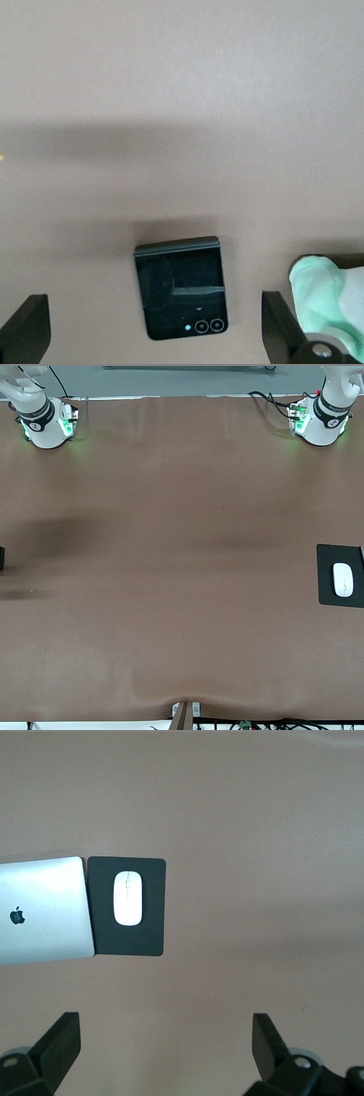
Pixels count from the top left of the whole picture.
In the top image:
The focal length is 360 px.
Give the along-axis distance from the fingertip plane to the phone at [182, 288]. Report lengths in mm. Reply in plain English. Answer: The forward distance from the fingertips along the approach axis to the phone at [182, 288] is 126 millimetres.
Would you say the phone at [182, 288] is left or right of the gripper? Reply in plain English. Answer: Relative to the gripper, the phone at [182, 288] is on the right.
